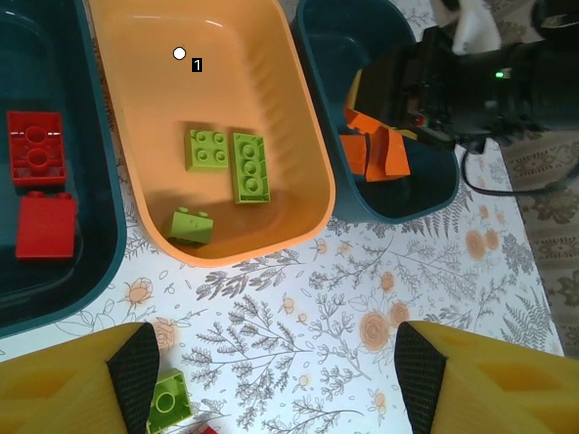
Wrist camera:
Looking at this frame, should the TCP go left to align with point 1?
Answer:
Yes.
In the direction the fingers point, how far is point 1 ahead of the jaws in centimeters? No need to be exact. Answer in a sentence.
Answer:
The axial distance from the jaws to point 1 is 30 cm.
